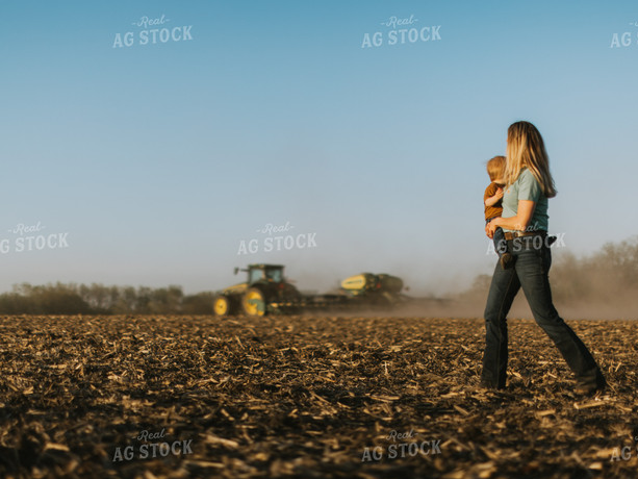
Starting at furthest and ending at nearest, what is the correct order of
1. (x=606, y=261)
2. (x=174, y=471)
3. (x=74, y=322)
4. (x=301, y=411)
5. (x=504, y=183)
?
(x=606, y=261), (x=74, y=322), (x=504, y=183), (x=301, y=411), (x=174, y=471)

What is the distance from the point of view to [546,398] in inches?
201

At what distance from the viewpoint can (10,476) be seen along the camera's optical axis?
3.01 metres

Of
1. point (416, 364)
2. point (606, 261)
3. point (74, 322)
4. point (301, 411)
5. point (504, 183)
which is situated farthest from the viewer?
point (606, 261)

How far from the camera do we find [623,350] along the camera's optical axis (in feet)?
29.0

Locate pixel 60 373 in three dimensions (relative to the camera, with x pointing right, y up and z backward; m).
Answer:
(-2.74, -1.42, -6.12)

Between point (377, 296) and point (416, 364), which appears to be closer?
point (416, 364)

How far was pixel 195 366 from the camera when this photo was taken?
6621 millimetres

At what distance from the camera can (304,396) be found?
5007 mm

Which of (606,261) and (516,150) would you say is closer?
(516,150)

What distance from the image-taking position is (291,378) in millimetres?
5908

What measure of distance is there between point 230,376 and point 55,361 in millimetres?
2548

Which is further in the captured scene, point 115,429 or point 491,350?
point 491,350

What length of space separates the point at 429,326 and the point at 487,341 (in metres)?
8.46

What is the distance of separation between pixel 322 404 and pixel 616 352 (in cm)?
587

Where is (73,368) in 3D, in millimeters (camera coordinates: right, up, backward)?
(-2724, -1428, -6391)

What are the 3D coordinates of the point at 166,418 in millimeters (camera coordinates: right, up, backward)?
(-1085, -1267, -4094)

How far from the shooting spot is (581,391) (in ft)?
17.2

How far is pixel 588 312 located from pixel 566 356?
23.6 metres

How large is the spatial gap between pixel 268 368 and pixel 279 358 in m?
0.73

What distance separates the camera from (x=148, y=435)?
370 centimetres

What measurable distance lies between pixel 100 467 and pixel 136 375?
299cm

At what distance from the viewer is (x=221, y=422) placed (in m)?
4.04
